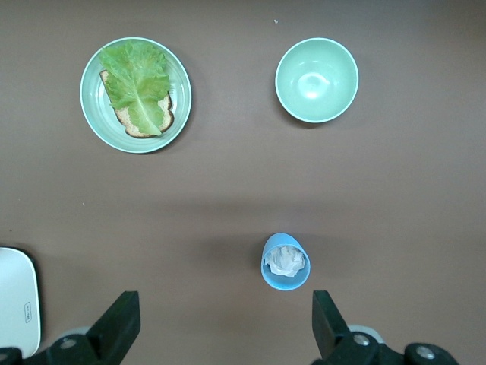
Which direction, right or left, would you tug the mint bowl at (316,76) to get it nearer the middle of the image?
Left
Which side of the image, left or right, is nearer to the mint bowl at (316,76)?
Right
